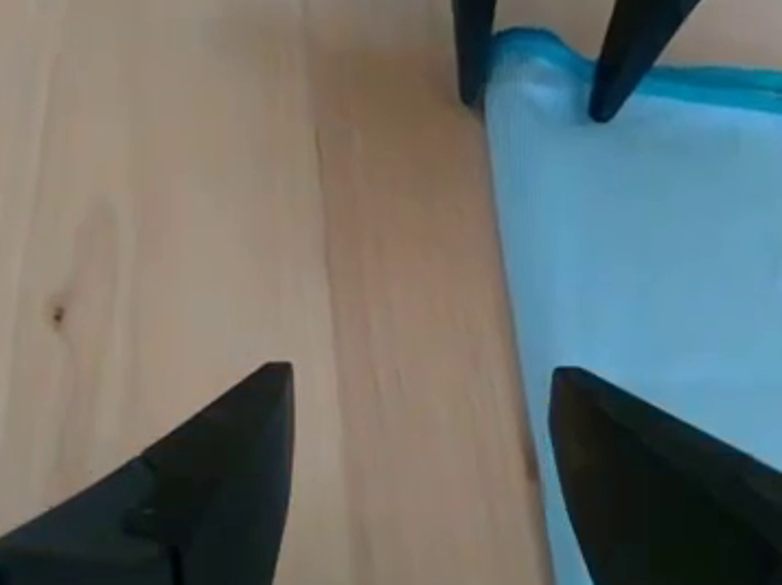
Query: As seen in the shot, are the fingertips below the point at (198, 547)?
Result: No.
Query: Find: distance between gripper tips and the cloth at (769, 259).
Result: Approx. 166 mm.
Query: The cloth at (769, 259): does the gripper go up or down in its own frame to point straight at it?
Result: Down.
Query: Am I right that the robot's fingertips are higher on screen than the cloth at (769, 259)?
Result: No.
